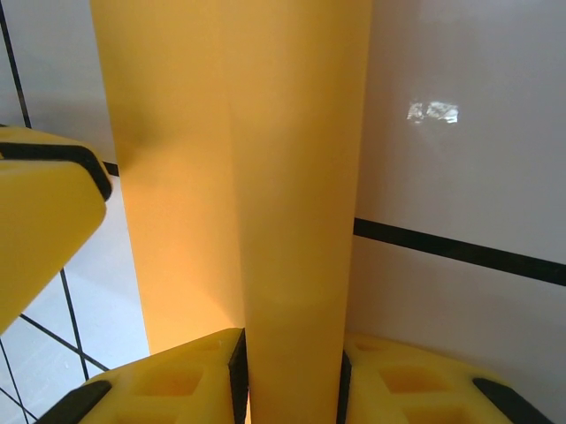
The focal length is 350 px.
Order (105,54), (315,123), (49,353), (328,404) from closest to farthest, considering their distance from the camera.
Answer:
(315,123), (328,404), (105,54), (49,353)

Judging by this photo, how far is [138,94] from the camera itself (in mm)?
95

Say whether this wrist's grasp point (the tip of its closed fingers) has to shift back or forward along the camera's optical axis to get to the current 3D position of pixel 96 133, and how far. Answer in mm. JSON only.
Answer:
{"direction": "forward", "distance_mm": 18}

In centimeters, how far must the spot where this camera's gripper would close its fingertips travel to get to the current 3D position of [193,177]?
5.2

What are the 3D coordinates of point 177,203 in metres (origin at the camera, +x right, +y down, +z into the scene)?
(-0.030, -0.004, 0.101)

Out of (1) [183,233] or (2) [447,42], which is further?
(1) [183,233]

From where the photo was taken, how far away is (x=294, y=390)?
7.2 cm

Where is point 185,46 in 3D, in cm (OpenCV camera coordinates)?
(-2.3, -4.0, 8.2)

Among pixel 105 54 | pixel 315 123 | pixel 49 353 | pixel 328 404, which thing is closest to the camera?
pixel 315 123

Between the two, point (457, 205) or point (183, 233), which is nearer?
point (457, 205)

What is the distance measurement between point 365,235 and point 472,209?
21mm

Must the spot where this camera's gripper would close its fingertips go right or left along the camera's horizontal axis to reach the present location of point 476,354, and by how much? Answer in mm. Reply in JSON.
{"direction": "right", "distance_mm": 38}

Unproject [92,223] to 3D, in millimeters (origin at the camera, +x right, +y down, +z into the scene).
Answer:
(-45, 2, 82)

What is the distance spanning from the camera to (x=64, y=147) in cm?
8.9

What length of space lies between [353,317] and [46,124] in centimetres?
12.3

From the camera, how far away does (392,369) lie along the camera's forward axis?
6.9 centimetres

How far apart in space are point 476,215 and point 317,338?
0.123 ft

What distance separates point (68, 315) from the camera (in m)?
0.16

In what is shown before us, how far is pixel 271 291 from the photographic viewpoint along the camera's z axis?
0.07 metres

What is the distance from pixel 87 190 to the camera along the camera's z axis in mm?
80

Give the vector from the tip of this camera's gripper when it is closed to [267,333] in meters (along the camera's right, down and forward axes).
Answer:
(-0.005, -0.011, -0.024)

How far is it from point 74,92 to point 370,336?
0.11 meters

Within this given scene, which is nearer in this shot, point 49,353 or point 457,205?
point 457,205

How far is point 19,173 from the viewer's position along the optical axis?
0.222ft

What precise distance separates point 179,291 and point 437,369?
0.08 meters

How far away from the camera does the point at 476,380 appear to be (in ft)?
0.20

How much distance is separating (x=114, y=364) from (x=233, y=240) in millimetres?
108
